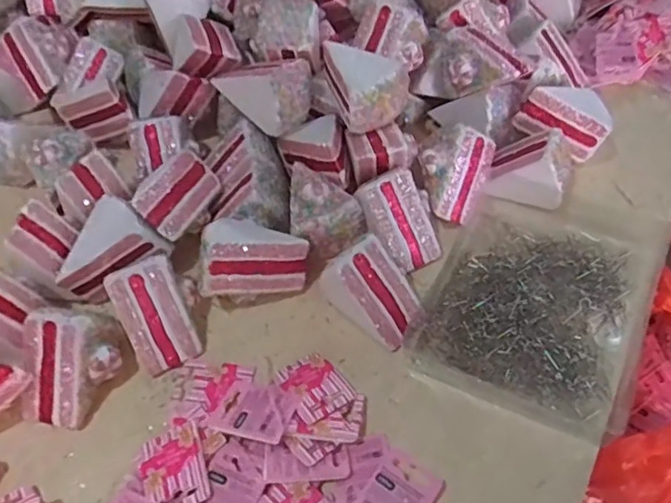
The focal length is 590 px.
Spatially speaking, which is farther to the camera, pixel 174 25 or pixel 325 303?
pixel 174 25

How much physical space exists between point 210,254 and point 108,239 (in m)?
0.097

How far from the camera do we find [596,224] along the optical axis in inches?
23.08

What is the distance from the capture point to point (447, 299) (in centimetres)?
52.8

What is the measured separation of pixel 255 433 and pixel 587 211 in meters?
0.396

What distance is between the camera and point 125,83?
73.6 cm

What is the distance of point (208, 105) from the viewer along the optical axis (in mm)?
675

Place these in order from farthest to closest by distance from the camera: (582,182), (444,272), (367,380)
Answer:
(582,182) > (444,272) > (367,380)

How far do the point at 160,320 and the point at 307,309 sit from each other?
0.125 m

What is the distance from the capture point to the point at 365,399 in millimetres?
480

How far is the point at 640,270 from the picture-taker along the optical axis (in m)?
0.547

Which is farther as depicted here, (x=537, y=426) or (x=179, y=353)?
(x=179, y=353)

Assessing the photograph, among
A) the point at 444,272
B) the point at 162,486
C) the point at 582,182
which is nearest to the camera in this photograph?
the point at 162,486

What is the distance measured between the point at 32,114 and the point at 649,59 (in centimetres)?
79.5

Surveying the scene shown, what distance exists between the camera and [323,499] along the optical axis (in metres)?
0.431

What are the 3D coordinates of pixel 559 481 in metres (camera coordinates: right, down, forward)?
(0.168, 0.173, 0.433)

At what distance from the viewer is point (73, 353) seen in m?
0.481

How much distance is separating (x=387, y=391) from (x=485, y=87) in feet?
1.038

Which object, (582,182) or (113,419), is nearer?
(113,419)

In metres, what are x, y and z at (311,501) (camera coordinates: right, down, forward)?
(-0.017, 0.181, 0.429)

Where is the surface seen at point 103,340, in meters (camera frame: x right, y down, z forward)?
(-0.187, 0.072, 0.491)

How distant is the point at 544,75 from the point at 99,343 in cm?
52.4

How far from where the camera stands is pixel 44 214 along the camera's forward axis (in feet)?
1.741
